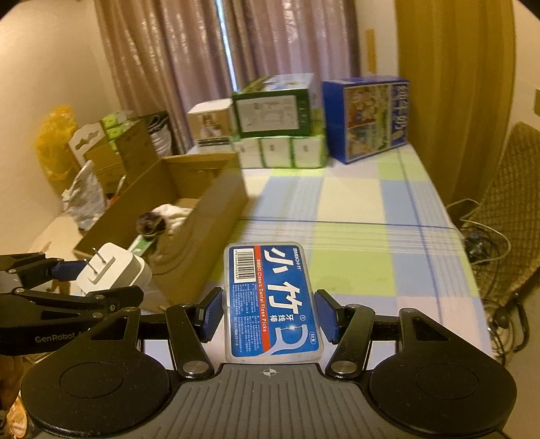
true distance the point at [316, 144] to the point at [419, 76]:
0.459 meters.
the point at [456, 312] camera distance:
0.310 meters.
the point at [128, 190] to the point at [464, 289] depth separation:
0.149 meters.
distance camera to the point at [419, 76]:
0.594 meters.
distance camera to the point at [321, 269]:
0.429 meters.
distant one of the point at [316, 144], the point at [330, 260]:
The point at [316, 144].
